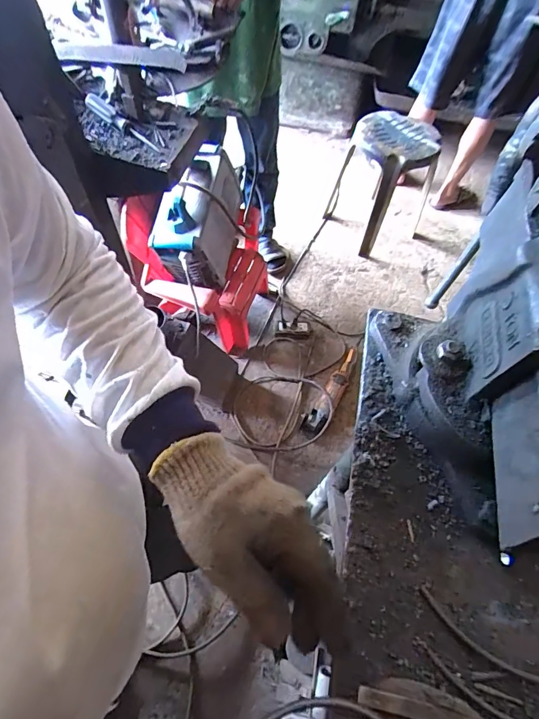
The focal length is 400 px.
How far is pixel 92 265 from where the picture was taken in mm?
307

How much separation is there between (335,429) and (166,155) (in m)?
0.94

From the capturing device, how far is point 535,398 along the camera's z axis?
288mm

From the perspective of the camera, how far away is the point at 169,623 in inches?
40.69

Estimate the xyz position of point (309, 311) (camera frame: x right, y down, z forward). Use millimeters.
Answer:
(159, -191, 1585)

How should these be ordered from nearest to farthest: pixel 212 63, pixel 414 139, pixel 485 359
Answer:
1. pixel 485 359
2. pixel 212 63
3. pixel 414 139

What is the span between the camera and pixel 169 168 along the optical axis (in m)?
0.77

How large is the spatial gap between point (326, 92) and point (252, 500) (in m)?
2.31

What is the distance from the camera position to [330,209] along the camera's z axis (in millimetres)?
1890

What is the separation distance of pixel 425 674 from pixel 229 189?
128.2 cm

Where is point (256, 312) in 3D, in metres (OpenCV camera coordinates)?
(-0.052, -0.182, 1.567)

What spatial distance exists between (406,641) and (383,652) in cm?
2.0

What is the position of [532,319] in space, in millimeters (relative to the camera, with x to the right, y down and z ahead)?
(187, -28, 286)

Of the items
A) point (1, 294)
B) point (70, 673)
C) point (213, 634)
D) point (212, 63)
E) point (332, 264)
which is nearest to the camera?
point (1, 294)

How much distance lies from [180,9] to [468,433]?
3.434ft

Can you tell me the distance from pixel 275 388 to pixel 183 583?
2.138 feet

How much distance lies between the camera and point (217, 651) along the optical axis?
101.4cm

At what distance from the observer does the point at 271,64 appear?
109.0 centimetres

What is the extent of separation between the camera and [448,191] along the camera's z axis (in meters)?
1.92

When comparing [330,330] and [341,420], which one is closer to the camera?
[341,420]

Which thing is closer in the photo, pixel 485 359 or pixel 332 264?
pixel 485 359

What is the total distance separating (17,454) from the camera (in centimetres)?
21.4

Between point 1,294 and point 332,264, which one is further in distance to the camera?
point 332,264
